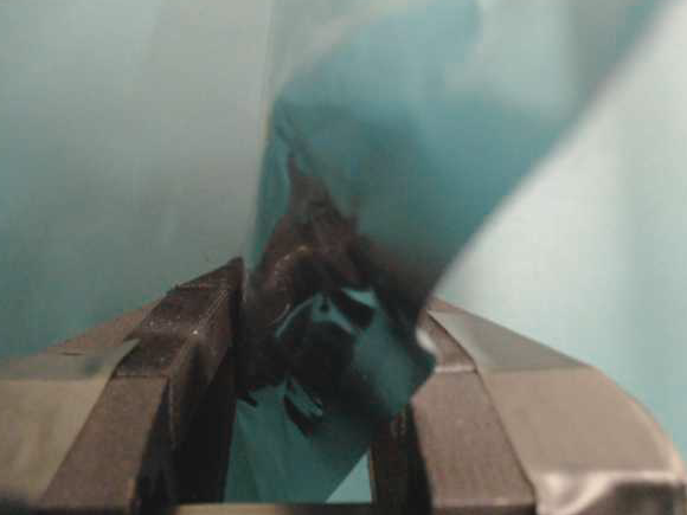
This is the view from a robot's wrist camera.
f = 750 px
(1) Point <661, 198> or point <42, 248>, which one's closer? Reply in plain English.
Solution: From the camera's viewpoint, the closer of point <42, 248> and point <661, 198> is point <42, 248>.
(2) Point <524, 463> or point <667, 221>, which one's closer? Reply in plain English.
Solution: From the camera's viewpoint, the closer of point <667, 221> and point <524, 463> is point <524, 463>.
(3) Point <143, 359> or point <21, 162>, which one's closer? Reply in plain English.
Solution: From the camera's viewpoint, the closer of point <21, 162> and point <143, 359> is point <143, 359>.
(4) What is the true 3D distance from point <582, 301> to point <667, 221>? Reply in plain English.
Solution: Measured point to point, point <582, 301> and point <667, 221> are 2.9cm apart.
